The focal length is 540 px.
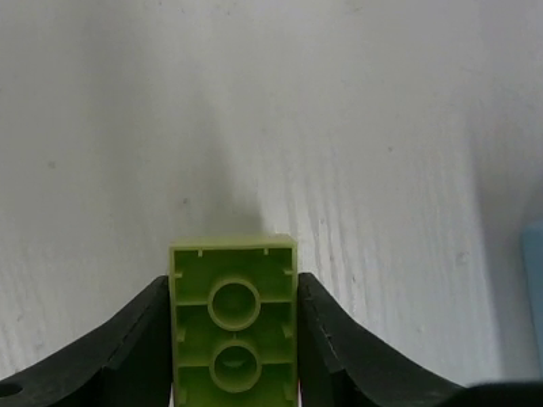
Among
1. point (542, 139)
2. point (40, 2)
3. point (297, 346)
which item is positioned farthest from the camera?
point (542, 139)

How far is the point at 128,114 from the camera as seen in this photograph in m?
0.161

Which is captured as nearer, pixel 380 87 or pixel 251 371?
pixel 251 371

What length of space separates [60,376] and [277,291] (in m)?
0.063

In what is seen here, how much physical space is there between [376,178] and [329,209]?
0.060ft

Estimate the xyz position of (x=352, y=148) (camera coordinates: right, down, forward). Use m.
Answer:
(0.025, -0.017, 0.171)

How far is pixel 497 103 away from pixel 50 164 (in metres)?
0.143

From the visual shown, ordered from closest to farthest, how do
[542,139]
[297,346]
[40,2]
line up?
1. [297,346]
2. [40,2]
3. [542,139]

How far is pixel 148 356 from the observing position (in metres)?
0.102

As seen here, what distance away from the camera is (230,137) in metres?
0.166

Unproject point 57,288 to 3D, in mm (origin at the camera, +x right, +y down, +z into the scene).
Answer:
(-65, 26, 161)

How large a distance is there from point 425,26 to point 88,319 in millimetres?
140

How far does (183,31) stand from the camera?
16.2 centimetres

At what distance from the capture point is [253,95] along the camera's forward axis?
0.166m

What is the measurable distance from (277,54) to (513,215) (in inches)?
3.72

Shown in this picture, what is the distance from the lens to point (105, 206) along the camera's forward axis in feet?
0.529

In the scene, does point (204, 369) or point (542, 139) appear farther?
point (542, 139)

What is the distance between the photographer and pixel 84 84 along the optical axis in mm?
158

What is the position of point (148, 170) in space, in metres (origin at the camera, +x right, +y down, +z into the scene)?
(-0.037, -0.010, 0.162)

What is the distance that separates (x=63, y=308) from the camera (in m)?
0.161

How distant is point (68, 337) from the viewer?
162 millimetres

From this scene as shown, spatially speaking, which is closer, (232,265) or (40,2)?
(232,265)

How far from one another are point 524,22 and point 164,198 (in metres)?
0.130
